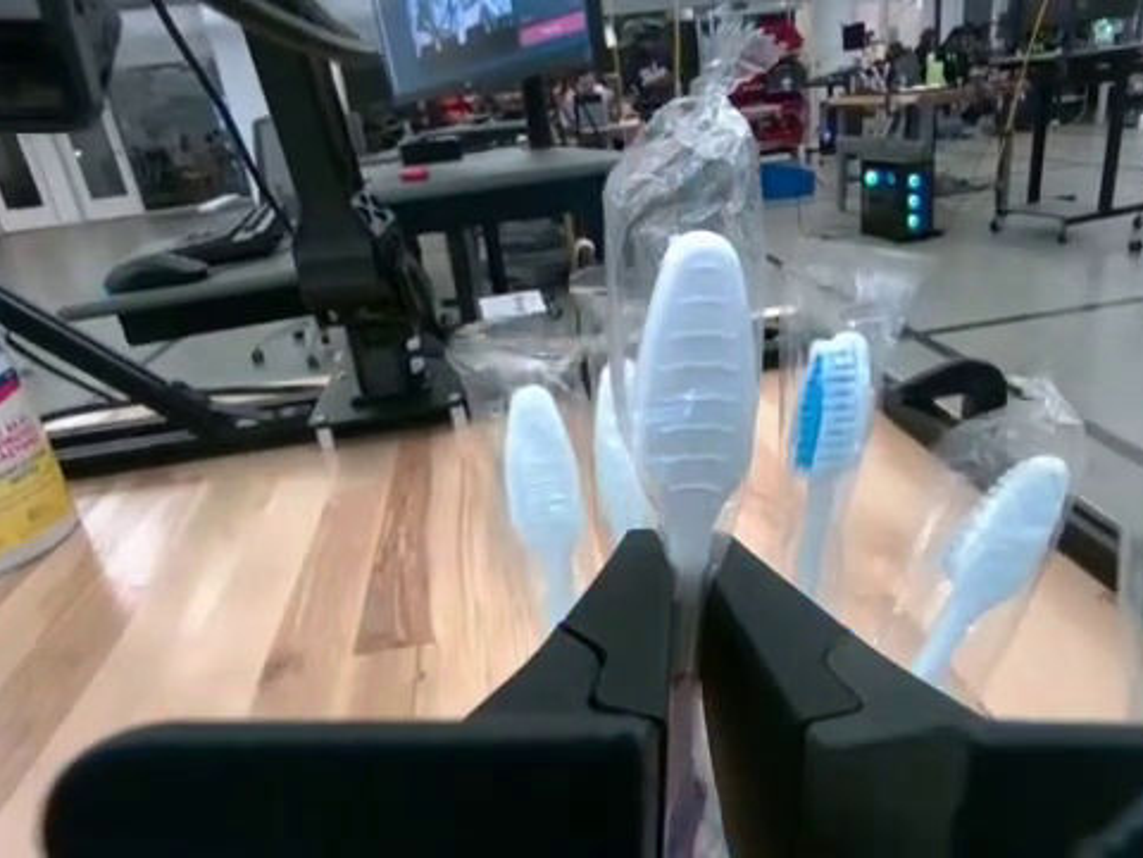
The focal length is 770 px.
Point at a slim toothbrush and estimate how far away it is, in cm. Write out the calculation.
Location: (832, 427)
Endpoints: (793, 456), (856, 469)
Apparent span = √((856 - 793)² + (469 - 456)²) = 64 px
Real span ≈ 1.4 cm
Depth = focal length · real span / apparent span = 770 · 1.4 / 64 = 16.8 cm
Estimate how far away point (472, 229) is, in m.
1.073
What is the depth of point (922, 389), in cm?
52.7
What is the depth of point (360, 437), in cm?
62.6
